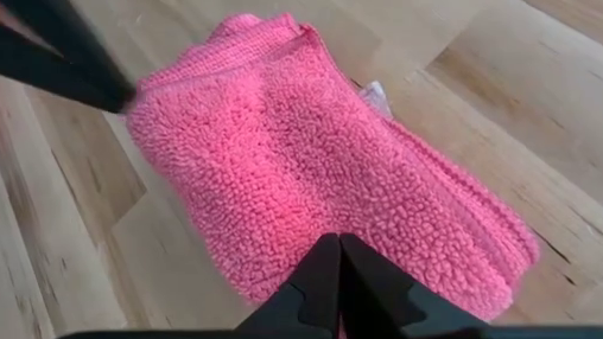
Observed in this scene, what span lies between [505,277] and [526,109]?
0.067m

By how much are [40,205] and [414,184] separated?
0.229 meters

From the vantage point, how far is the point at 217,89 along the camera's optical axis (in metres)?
0.154

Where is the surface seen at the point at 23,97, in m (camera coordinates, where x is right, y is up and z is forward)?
(-0.201, 0.052, 0.279)

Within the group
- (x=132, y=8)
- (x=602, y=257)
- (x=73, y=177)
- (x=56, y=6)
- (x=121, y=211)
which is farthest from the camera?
(x=132, y=8)

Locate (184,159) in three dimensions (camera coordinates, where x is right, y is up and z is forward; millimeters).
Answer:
(-42, 4, 140)

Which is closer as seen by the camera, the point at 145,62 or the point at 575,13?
the point at 575,13

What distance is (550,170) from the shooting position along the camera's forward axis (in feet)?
0.432

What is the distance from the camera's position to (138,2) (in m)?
0.256

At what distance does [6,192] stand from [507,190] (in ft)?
0.969

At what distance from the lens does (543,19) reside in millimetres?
148

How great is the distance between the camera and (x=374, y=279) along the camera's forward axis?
7.5 cm

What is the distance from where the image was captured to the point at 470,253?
10.9cm

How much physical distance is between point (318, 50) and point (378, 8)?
0.131ft

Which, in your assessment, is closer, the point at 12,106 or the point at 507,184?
the point at 507,184

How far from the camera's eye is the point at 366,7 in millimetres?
182

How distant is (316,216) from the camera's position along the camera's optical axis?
12.7 centimetres

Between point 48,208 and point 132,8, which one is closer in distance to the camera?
point 48,208

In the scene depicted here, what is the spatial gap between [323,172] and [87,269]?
0.153 meters

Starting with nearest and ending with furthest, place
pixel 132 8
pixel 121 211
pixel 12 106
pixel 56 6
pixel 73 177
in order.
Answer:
1. pixel 56 6
2. pixel 121 211
3. pixel 73 177
4. pixel 132 8
5. pixel 12 106

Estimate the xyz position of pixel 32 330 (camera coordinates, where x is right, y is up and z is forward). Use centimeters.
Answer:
(-14.9, -8.9, 20.9)

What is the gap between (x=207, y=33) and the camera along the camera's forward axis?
0.723 ft

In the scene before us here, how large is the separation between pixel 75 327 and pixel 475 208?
0.203 metres
